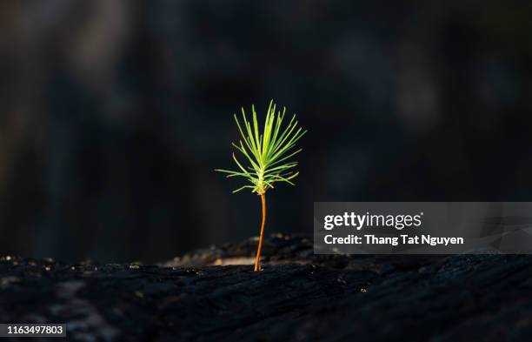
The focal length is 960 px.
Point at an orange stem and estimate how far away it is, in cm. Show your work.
Pixel: (262, 232)
Edges: (256, 271), (264, 194)
Size in pixels = sqrt((264 - 256)**2 + (271 - 194)**2) = 77 px
Real size ~ 3.2 cm
Depth = focal length * real size / size in pixels = 960 * 3.2 / 77 = 39.9 cm
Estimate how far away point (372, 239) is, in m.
0.496
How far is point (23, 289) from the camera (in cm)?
34.4
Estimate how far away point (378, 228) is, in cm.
50.3
